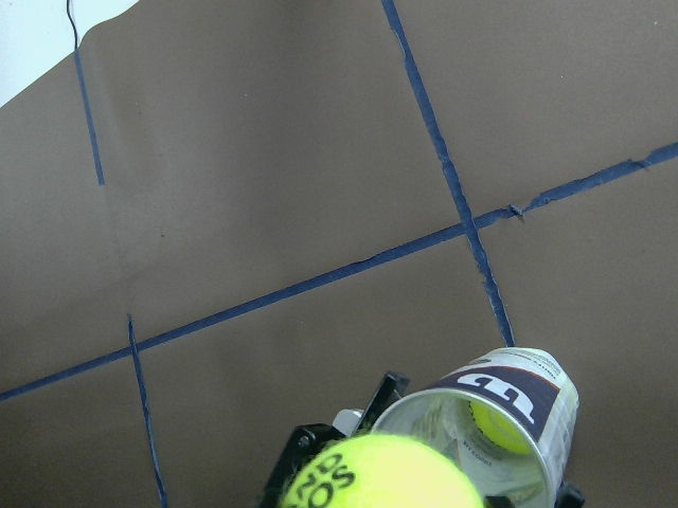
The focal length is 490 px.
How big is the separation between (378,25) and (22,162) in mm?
532

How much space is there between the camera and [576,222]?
37.1 centimetres

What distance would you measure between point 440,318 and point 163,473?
13.90 inches

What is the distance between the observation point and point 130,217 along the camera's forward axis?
0.578m

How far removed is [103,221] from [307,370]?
328mm

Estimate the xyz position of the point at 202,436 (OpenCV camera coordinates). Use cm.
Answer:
(-14.3, 19.2, 51.1)

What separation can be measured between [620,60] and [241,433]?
0.466m

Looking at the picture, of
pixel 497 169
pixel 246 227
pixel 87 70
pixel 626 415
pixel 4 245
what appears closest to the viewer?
pixel 626 415

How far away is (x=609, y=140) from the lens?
36.5 cm

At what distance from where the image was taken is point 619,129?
1.190ft

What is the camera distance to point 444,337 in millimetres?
408

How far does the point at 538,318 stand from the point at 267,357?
0.253 meters

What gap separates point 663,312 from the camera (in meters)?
0.343

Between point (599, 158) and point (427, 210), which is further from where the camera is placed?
point (427, 210)

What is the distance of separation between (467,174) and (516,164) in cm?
3.9

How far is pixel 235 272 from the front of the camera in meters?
0.506

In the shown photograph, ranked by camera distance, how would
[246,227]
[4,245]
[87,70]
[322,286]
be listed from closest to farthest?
[322,286]
[246,227]
[87,70]
[4,245]

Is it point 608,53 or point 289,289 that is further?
point 289,289

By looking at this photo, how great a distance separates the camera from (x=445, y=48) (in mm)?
425

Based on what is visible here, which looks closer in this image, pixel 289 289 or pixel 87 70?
pixel 289 289

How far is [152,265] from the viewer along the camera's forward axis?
55.8 centimetres

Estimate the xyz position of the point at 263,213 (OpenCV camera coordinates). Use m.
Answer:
(-0.078, -0.040, 0.497)

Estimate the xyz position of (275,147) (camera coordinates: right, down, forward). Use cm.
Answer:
(-6.5, -10.6, 49.5)
